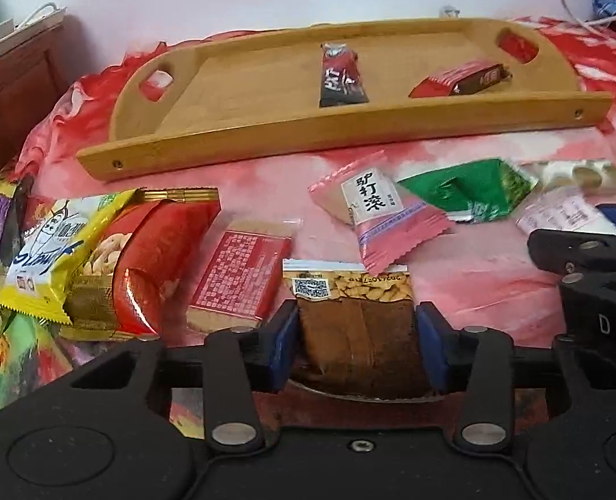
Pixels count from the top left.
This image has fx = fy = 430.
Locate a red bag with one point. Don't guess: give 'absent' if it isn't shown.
(153, 259)
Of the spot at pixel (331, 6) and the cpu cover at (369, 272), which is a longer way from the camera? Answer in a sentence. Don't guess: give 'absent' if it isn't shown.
absent
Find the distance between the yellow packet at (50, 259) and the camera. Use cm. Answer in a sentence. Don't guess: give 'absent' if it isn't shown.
From where the picture was taken, the yellow packet at (50, 259) is about 18.6 cm away.
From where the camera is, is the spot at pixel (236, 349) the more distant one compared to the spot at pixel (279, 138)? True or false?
False
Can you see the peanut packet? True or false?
True
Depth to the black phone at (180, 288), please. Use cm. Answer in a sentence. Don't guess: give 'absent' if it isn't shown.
absent
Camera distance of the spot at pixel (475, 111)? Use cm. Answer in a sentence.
Measured from the camera, the spot at pixel (475, 111) is 23.7 cm away.
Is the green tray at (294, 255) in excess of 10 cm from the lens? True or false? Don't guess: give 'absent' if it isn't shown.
absent
